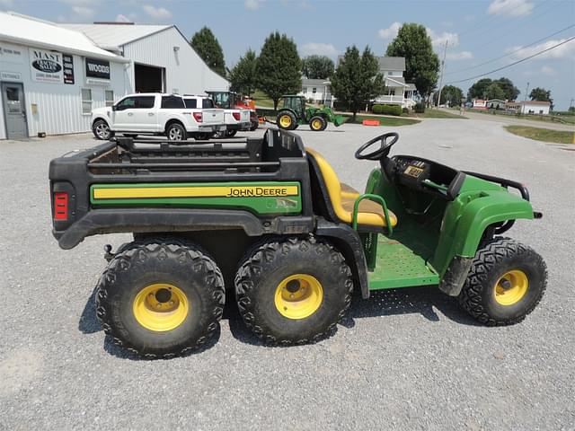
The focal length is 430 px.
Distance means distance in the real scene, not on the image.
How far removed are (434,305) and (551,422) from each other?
4.64 feet

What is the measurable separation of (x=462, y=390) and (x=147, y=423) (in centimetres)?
195

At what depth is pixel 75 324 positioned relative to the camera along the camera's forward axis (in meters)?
3.35

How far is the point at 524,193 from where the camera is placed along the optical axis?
3553 mm

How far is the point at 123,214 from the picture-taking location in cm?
271

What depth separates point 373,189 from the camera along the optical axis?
448cm

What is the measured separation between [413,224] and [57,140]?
15.1 m

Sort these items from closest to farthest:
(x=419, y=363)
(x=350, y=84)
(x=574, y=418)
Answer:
(x=574, y=418) < (x=419, y=363) < (x=350, y=84)

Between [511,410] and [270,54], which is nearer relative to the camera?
[511,410]

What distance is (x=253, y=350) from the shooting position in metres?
3.08

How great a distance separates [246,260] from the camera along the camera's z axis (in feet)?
9.68

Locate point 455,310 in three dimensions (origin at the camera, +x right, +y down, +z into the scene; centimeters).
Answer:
(149, 84, 377)

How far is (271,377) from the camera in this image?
2807mm

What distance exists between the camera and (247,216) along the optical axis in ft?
9.36

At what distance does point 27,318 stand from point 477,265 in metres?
3.61

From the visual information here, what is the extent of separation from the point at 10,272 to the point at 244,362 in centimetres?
280

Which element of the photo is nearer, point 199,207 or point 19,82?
point 199,207

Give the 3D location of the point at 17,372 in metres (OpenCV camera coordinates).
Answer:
(-1.76, 1.02, 2.77)

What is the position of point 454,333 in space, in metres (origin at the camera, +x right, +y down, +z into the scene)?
(1.33, 0.94, 3.39)

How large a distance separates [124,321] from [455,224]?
2.52 metres

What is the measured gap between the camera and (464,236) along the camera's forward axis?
3199mm

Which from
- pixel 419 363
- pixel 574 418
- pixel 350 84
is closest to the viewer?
pixel 574 418

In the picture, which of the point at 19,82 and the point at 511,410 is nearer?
the point at 511,410
